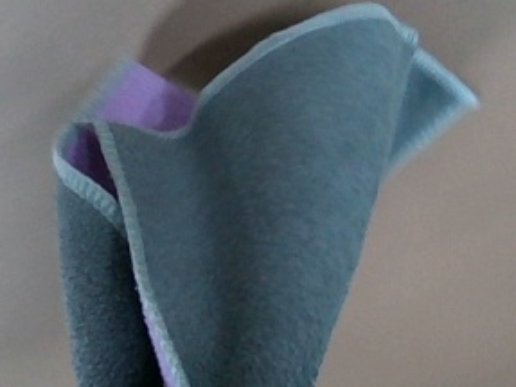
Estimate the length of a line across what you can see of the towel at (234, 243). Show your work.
True size ≈ 9.4 cm
Endpoints: (55, 146), (343, 303)
Apparent size = √((343 - 55)² + (303 - 146)²) = 328 px
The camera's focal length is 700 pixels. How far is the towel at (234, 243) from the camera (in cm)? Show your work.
Distance = focal length · true size / apparent size = 700 · 9.4 / 328 = 20.1 cm
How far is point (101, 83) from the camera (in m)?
0.312
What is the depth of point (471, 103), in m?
0.313
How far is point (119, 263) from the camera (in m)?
0.176
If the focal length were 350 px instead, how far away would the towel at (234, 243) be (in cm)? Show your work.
Distance = focal length · true size / apparent size = 350 · 9.4 / 328 = 10.0 cm
